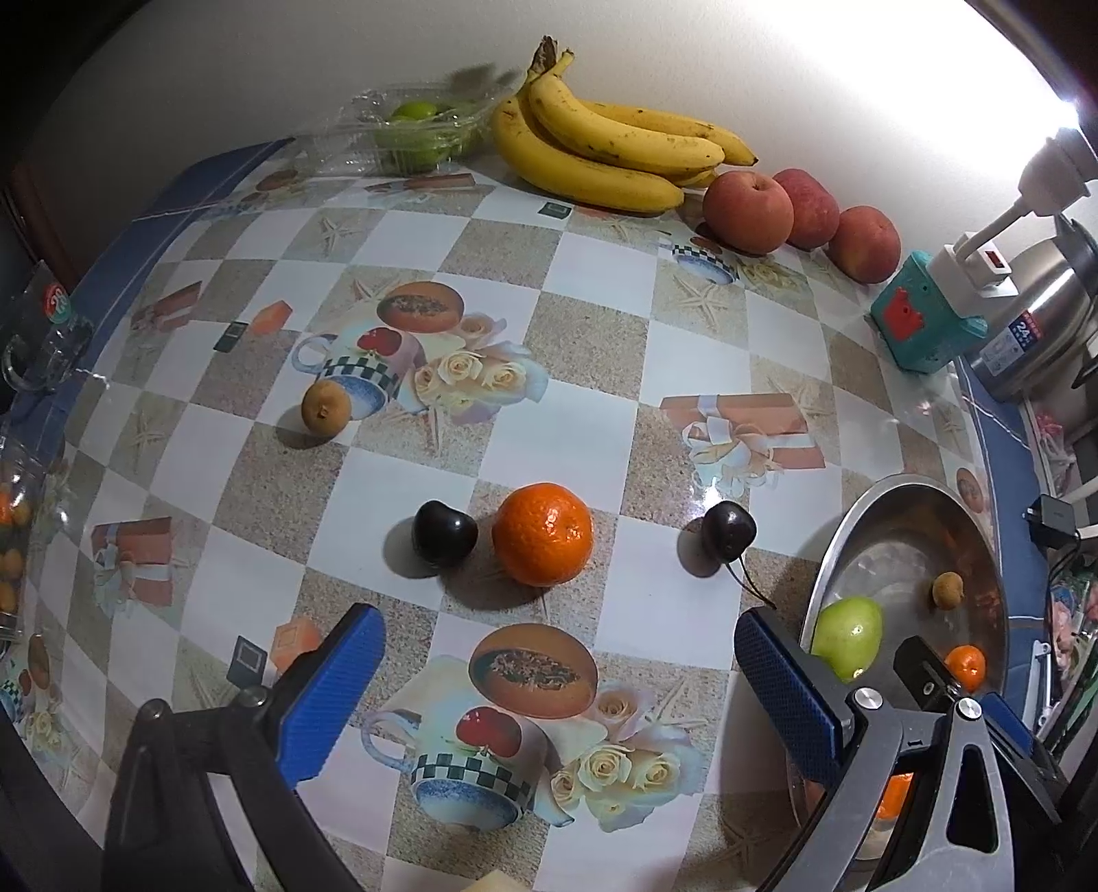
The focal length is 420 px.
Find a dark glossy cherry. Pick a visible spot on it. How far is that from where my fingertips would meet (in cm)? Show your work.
Where the fingertips would meet: at (555, 593), depth ≈ 13.1 cm
Dark glossy cherry: at (442, 534), depth ≈ 15.8 cm
Ahead = object depth - fingertip depth = 15.8 - 13.1 = 2.7 cm
Right of the fingertips ≈ -4.3 cm
Down from the fingertips ≈ -1.5 cm
Straight-line distance = √(ahead² + right² + down²) = √(2.7² + (-4.3)² + (-1.5)²) = 5.3 cm
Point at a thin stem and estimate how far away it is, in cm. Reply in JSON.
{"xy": [751, 589], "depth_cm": 18.2}
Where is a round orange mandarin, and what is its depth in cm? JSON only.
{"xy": [543, 534], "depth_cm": 14.8}
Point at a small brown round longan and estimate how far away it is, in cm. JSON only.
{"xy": [326, 407], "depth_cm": 17.0}
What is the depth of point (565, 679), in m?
0.161
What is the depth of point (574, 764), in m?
0.147
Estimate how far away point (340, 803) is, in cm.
12.6
